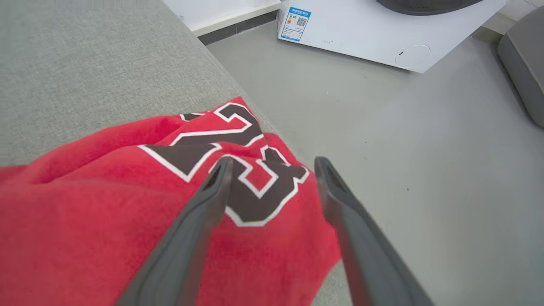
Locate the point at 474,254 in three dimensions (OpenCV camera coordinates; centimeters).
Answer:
(51.8, 26.6, 49.8)

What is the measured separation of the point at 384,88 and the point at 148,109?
717 millimetres

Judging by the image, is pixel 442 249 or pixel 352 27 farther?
pixel 352 27

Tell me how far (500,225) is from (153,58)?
89.3cm

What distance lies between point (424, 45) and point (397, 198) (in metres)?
0.477

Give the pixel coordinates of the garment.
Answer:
[106,191]

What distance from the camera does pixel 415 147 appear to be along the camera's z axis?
0.601m

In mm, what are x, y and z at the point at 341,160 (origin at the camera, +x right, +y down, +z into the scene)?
(182, 26, 532)

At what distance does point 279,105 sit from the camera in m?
0.569

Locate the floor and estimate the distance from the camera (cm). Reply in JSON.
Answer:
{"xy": [403, 148], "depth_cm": 58.9}

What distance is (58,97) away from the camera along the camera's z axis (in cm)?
14.3

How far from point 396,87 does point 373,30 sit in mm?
210

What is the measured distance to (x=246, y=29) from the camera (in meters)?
0.671

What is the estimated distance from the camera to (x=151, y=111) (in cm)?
15.8

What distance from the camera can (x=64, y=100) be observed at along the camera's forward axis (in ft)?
0.472

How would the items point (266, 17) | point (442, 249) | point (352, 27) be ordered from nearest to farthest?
point (442, 249), point (352, 27), point (266, 17)

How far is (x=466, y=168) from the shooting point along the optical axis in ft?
1.993

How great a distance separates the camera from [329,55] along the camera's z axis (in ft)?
2.260

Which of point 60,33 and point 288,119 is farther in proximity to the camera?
point 288,119
